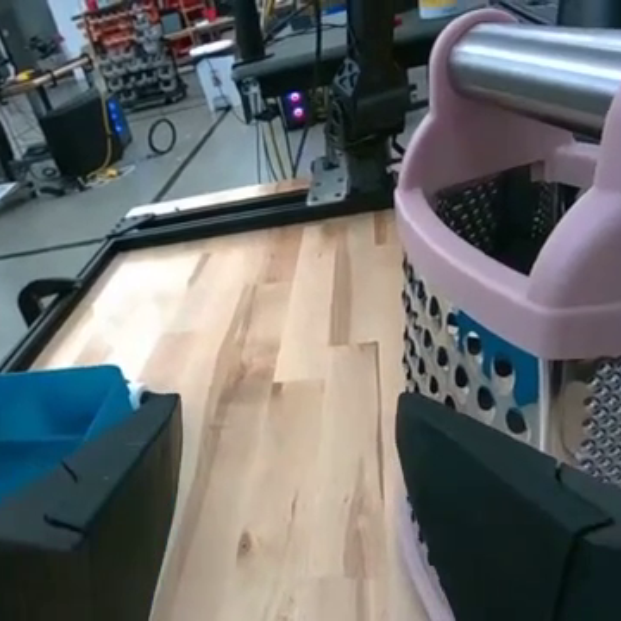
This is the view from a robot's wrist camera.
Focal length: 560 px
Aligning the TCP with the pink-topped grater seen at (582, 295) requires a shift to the right.
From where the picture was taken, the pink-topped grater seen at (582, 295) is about 129 millimeters away.
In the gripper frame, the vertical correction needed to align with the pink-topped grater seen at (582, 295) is 15 millimeters up.
